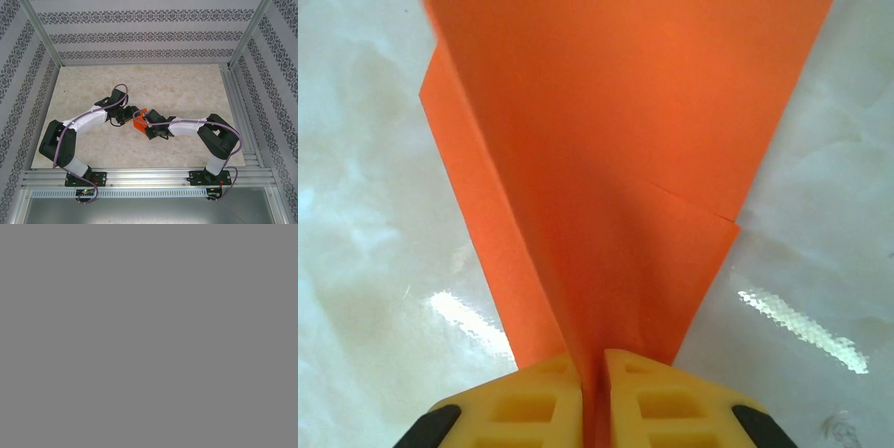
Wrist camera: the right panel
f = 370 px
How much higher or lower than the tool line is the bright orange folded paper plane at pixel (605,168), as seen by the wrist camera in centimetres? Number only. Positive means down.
-4.5
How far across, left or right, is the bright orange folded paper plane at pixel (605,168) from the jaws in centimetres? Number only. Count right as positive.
0.2
